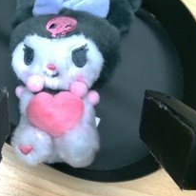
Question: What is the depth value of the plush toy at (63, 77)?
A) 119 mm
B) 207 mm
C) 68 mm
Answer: A

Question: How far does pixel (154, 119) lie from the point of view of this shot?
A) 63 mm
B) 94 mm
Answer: B

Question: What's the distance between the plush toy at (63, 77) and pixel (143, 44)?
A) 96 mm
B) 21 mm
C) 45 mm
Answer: A

